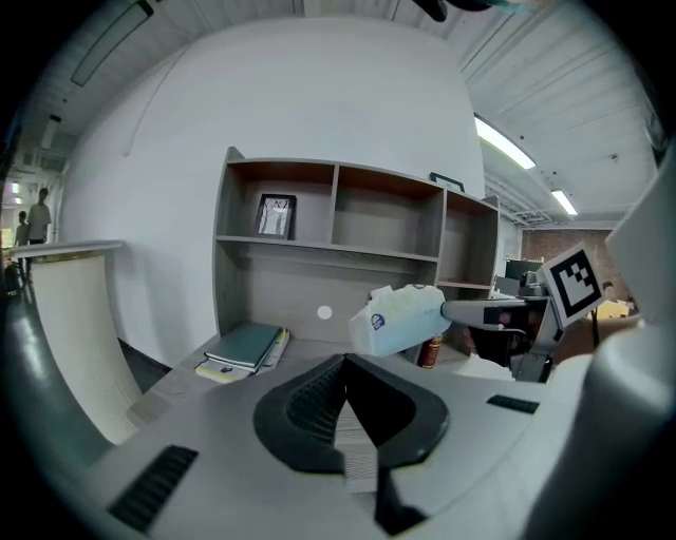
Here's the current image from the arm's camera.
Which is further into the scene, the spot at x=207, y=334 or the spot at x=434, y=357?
Probably the spot at x=207, y=334.
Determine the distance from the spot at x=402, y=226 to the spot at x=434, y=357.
Close to 17 inches.
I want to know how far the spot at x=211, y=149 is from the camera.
Looks like 17 inches.
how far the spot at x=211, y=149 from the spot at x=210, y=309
It's about 25 inches.
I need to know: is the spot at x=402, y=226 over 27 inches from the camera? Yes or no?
no
